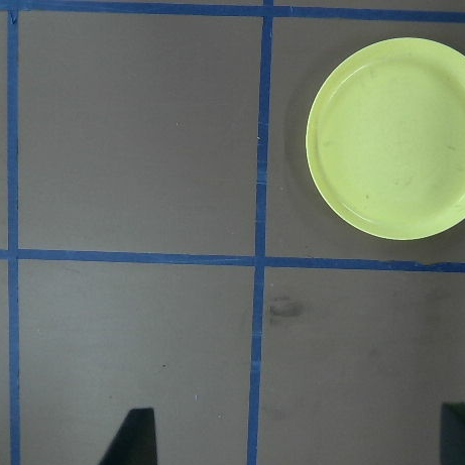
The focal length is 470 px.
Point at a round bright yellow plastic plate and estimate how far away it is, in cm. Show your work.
Location: (405, 125)
Opposite edges: (405, 38), (405, 239)
Size in the image = 239 - 38 = 201 px
Physical size ≈ 18.4 cm
Depth = focal length · physical size / size in the image = 470 · 18.4 / 201 = 43.0 cm
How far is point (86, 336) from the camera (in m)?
0.47
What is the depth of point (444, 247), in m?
0.46
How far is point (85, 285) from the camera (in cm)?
46.3
